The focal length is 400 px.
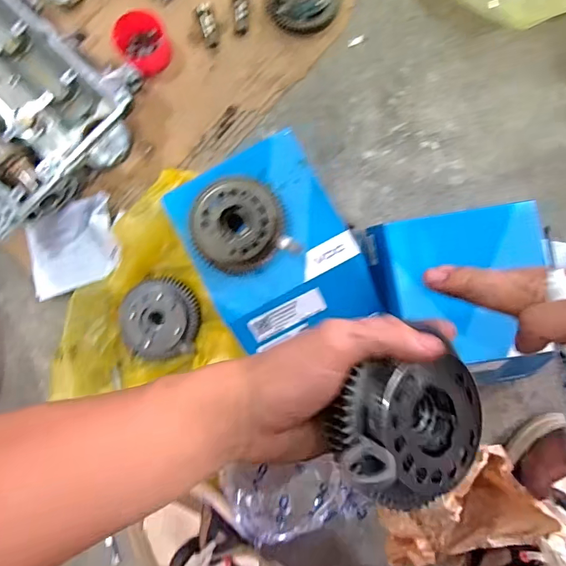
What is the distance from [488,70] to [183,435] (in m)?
0.55

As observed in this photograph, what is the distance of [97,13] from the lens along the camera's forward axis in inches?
18.53

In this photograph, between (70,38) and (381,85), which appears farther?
(381,85)

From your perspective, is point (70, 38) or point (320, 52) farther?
point (320, 52)

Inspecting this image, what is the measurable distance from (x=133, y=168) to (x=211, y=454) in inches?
15.85

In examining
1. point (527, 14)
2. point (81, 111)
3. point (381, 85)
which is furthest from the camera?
point (381, 85)

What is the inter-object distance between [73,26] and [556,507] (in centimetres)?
79.2

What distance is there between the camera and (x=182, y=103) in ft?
1.64

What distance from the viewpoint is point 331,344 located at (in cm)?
21.1

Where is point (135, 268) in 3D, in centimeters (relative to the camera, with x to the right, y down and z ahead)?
(-18.0, -2.2, 48.4)

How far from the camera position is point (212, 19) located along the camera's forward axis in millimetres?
464

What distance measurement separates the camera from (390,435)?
0.729 ft

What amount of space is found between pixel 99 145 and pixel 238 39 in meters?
0.23

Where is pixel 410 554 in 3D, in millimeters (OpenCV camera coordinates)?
(129, 270, 484)

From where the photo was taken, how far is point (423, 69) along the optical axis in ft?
1.64

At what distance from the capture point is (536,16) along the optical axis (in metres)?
0.39

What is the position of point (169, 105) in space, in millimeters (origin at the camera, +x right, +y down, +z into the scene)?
(-153, -239, 498)

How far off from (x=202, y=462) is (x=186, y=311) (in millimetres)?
299

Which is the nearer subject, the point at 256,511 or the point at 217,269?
the point at 217,269

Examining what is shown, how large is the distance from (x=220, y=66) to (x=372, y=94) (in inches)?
8.13

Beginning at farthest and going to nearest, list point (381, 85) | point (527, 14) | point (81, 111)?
point (381, 85)
point (81, 111)
point (527, 14)

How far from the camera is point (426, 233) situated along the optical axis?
42.4 centimetres

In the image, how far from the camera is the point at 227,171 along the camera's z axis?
1.319 ft
